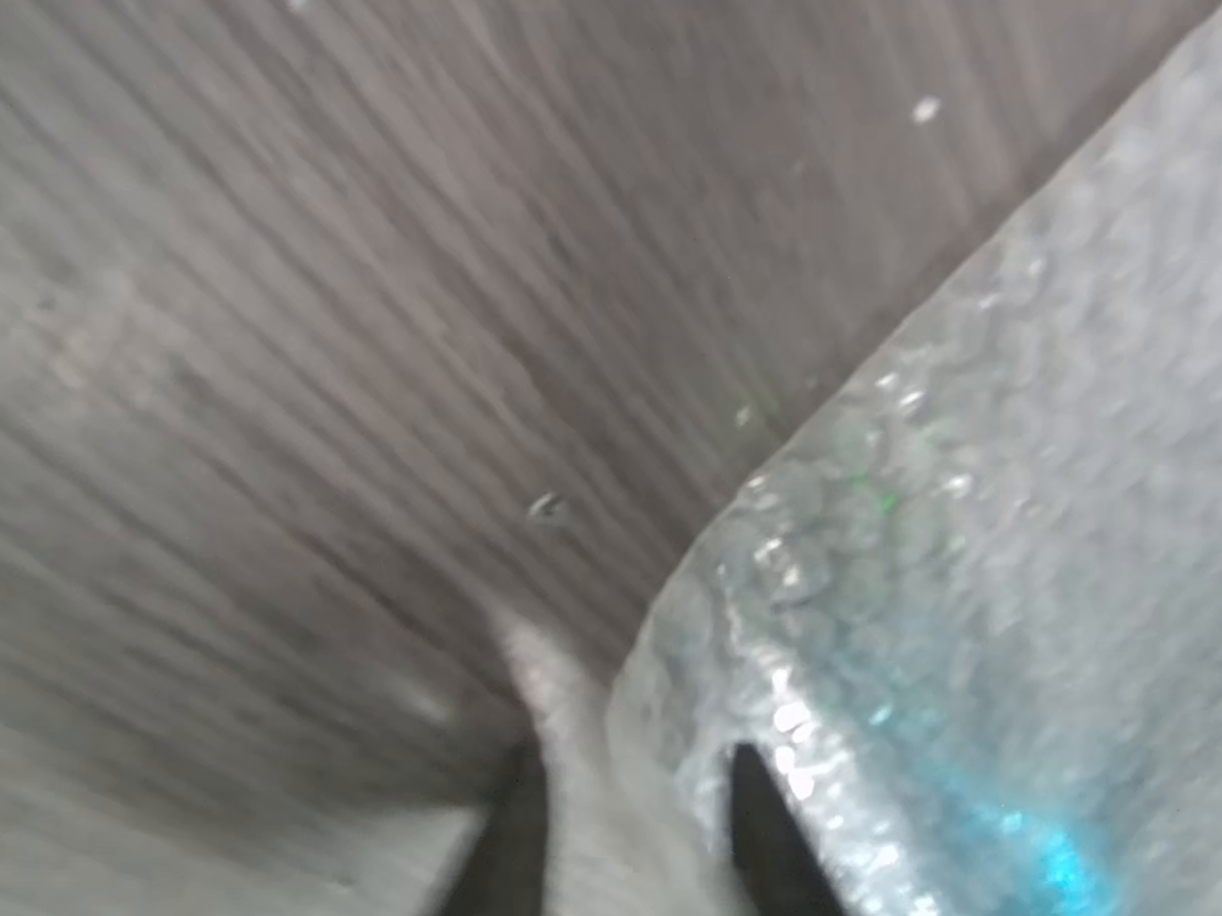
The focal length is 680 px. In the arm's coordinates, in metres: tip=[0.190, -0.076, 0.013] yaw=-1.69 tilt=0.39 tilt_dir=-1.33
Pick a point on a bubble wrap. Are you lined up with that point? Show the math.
Bubble wrap: pixel (1132, 613)
Going straight down, the gripper lands at: (622, 777)
Error right in the image ≈ 0.097 m
Error up in the image ≈ 0.004 m
Image right, in the arm's axes = (cos(yaw), sin(yaw)) = (cos(-1.69), sin(-1.69)) = (-0.119, -0.993)
Image up, in the arm's axes = (-sin(yaw), cos(yaw)) = (0.993, -0.119)
Move = error right × image right + error up × image up = 0.097 × (-0.119, -0.993) + 0.004 × (0.993, -0.119) = (-0.008, -0.097) m
New position = tip + move = (0.190, -0.076) + (-0.008, -0.097) = (0.182, -0.173) m
Distance to move = √((-0.008)² + (-0.097)²) = 0.097 m
Lined up (within 0.02 m)? 0.097 ≥ 0.02, so no
